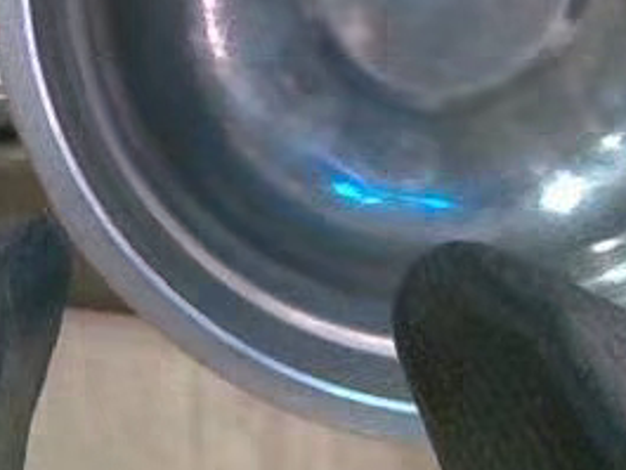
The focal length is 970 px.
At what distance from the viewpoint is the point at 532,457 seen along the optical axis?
3.04 inches

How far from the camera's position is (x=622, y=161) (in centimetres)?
17.9

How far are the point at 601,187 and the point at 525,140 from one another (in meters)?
0.016

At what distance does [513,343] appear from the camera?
0.082 meters

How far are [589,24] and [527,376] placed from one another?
0.119 m

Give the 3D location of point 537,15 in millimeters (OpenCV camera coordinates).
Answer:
(41, -41, 183)

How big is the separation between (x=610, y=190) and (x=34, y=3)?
0.105 m

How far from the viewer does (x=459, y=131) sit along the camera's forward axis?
7.39 inches

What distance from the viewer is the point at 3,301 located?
0.075m

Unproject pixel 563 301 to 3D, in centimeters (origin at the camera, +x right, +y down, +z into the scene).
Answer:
(2.0, 0.5, 8.4)

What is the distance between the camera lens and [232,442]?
0.512 metres

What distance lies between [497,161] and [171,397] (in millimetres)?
356

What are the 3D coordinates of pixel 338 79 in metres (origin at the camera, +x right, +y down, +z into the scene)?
(0.005, -0.030, 0.186)

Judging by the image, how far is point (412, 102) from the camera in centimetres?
18.8

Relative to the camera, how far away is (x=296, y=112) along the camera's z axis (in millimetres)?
183

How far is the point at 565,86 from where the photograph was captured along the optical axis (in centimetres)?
18.4
